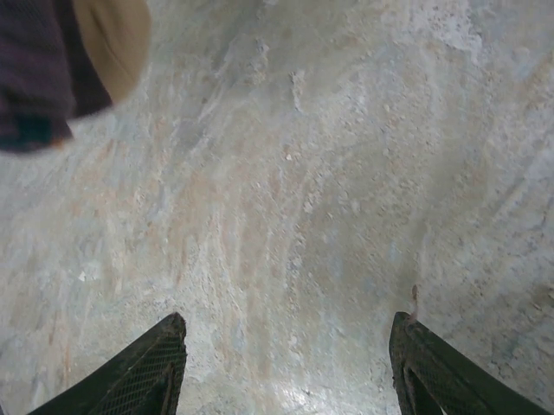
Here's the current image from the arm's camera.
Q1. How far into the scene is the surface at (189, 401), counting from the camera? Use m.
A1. The depth is 0.179 m.

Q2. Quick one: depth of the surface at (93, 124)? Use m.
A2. 0.346 m, roughly.

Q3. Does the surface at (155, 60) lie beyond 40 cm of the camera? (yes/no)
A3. no

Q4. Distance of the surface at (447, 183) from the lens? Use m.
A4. About 0.121 m.

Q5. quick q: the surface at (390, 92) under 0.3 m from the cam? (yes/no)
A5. yes

